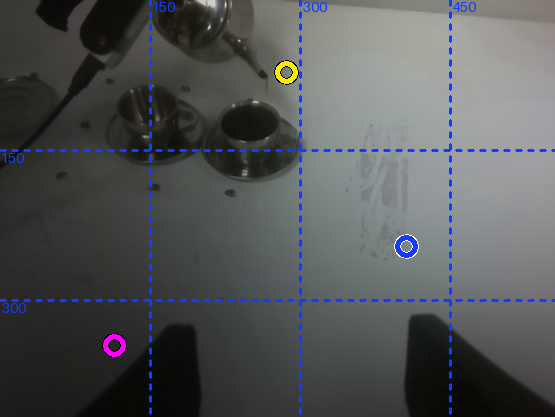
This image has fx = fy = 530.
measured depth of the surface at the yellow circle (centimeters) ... 59.0
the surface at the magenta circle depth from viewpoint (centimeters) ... 37.6
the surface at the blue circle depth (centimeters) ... 43.5
